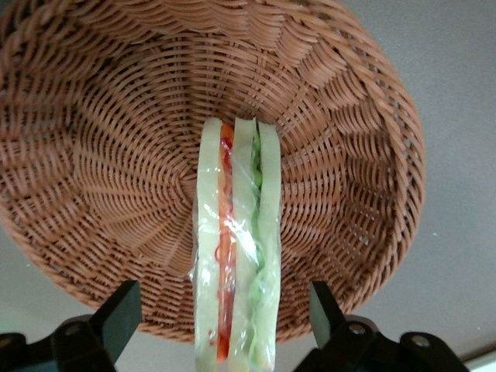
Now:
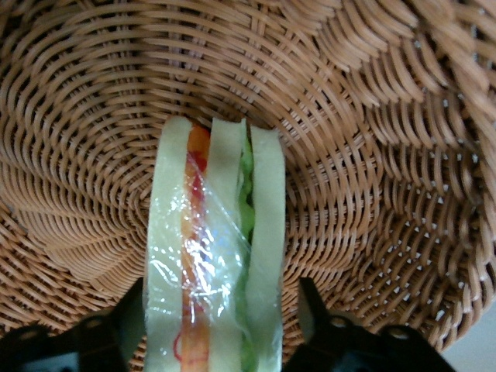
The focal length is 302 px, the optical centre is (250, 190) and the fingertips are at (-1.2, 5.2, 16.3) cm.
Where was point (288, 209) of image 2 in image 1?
[283, 180]
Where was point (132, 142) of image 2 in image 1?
[177, 137]
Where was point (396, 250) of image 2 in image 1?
[358, 209]
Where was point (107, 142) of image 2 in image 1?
[160, 137]
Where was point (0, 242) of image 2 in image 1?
[72, 216]
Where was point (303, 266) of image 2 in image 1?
[295, 227]
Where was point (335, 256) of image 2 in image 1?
[318, 218]
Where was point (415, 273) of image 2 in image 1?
[370, 222]
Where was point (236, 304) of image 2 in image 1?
[252, 228]
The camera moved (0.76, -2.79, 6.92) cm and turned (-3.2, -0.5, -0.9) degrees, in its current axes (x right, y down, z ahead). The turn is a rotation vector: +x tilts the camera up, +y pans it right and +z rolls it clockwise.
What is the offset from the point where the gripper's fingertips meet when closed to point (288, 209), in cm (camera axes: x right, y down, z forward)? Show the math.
Match in image 1: (283, 180)
Lens distortion: small
Corrected for the turn = (283, 180) rotated by (3.2, 0.5, 0.9) degrees = (286, 164)
Parallax in y = 164 - 209 = -45 px
Pixels from centre = 164 - 190 = -26 px
Depth = (focal length * move down - pixels from centre * move ahead) / parallax = (302 * (-2.79) - (-26) * 6.92) / (-45) = (-842.58 - (-179.92)) / (-45) = -662.66 / (-45) = 14.7 cm
Right of the camera = (x - centre x) * depth / focal length = (288 - 250) * 14.7 / 302 = 1.8 cm
Down from the camera = (y - centre y) * depth / focal length = (209 - 190) * 14.7 / 302 = 0.9 cm
Offset = (right, down, depth) - fingertips = (1.8, 0.9, 14.7) - (-1.2, 5.2, 16.3) = (3.0, -4.3, -1.6) cm
Is that point where the fingertips would close? no
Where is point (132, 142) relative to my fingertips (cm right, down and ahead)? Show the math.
Match in image 1: (177, 137)
Lens distortion: small
Corrected for the turn = (177, 137) rotated by (3.2, 0.5, 0.9) degrees = (180, 118)
Parallax in x = 180 - 132 = 48 px
Pixels from centre = 180 - 250 = -70 px
Depth = (focal length * move right - pixels from centre * move ahead) / parallax = (302 * 0.76 - (-70) * 6.92) / 48 = (229.52 - (-484.4)) / 48 = 713.92 / 48 = 14.9 cm
Right of the camera = (x - centre x) * depth / focal length = (132 - 250) * 14.9 / 302 = -5.8 cm
Down from the camera = (y - centre y) * depth / focal length = (142 - 190) * 14.9 / 302 = -2.4 cm
Offset = (right, down, depth) - fingertips = (-5.8, -2.4, 14.9) - (-1.2, 5.2, 16.3) = (-4.6, -7.6, -1.4) cm
Is that point where the fingertips would close? no
